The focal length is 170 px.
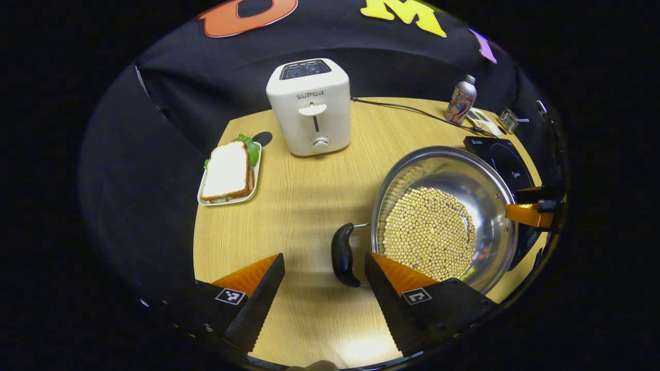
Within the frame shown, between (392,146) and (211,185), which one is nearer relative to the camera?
(211,185)

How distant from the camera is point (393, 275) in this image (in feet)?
0.32

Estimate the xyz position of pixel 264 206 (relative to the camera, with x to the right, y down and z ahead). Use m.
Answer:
(-0.111, 0.037, 0.268)

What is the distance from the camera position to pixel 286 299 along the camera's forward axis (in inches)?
7.40

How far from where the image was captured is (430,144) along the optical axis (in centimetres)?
30.3

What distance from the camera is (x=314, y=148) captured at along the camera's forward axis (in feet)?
0.88

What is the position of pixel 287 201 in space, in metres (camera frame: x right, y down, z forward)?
(-0.069, 0.025, 0.270)

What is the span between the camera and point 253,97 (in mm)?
384

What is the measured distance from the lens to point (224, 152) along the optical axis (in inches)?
11.16

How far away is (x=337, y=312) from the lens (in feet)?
0.57

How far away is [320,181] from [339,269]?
0.554ft

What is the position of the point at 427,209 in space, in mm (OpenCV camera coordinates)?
(160, 39, 233)

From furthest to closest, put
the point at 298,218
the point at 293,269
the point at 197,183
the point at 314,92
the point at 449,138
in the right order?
1. the point at 197,183
2. the point at 449,138
3. the point at 298,218
4. the point at 293,269
5. the point at 314,92

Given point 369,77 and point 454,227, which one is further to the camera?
point 369,77

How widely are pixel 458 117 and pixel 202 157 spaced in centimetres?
86.6

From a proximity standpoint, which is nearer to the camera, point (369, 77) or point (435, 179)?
point (435, 179)

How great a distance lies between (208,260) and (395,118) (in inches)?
21.26

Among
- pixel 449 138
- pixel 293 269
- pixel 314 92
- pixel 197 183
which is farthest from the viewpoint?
pixel 197 183

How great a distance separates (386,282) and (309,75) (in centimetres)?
29.2

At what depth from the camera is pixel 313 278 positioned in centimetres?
20.4

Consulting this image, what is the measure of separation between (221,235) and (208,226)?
0.151ft

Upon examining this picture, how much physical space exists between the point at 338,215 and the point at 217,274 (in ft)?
0.83

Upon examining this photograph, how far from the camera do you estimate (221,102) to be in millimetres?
362
